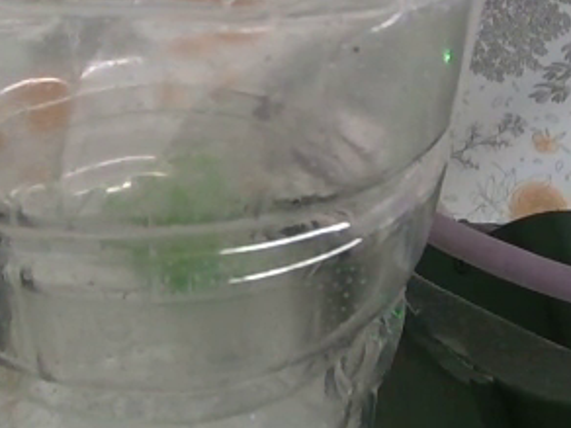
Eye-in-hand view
- What's the z-distance of the point at (x=450, y=348) from the camera in inches? Digits only.
= 3.5
- please estimate depth for the point at (x=429, y=415)
Report lengths in inches. Digits only.
= 3.6
- The point at (x=450, y=143): less than 10 inches from camera? Return a boolean.
= False
- Is the point at (x=485, y=159) set back farther from the camera than the point at (x=550, y=298)? Return a boolean.
= True
- In three-dimensional space, how far apart are the point at (x=411, y=311) and the point at (x=450, y=143) in inches? Digits only.
= 16.9
- What's the camera's distance to the point at (x=556, y=172) in inches? Digits only.
= 21.3
